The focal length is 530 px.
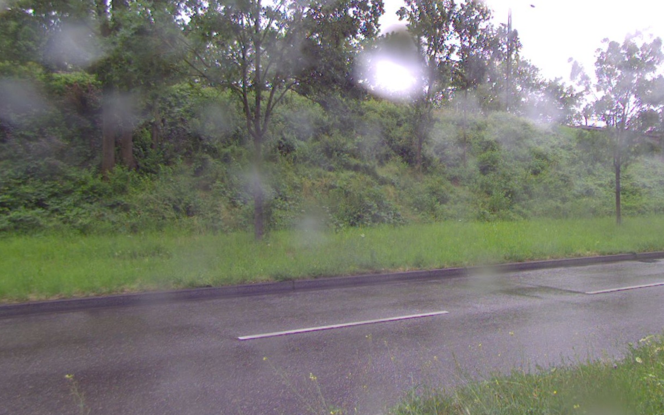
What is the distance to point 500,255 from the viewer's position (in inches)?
484

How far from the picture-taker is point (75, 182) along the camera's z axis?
16.3 m

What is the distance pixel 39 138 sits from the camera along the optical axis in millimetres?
17166

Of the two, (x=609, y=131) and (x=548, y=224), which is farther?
(x=609, y=131)

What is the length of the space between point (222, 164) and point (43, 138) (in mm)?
5479

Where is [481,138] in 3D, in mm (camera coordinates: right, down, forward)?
(8225, -3610, 28596)

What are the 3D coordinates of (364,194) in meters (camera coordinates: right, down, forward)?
(1.13, -0.41, 18.06)

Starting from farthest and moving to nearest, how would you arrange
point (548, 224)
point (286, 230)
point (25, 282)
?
point (548, 224) → point (286, 230) → point (25, 282)

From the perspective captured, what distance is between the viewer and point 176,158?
62.2 ft

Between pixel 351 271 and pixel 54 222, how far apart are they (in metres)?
8.42

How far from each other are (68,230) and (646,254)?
49.6 feet

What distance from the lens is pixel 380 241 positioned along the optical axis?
13.5 metres

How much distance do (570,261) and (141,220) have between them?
11.4 m

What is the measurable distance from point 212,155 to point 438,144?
40.1 ft

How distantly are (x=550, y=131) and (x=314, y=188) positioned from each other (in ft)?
65.0

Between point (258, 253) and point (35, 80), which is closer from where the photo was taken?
point (258, 253)

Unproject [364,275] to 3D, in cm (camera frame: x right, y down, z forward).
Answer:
(65, 128, 1055)

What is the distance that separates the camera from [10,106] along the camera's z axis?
63.3 feet

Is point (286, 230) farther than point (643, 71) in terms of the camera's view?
No

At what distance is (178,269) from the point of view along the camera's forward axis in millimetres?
9760

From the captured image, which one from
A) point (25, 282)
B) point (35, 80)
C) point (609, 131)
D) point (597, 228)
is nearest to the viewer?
point (25, 282)

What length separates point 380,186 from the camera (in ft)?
68.8

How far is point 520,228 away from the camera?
672 inches
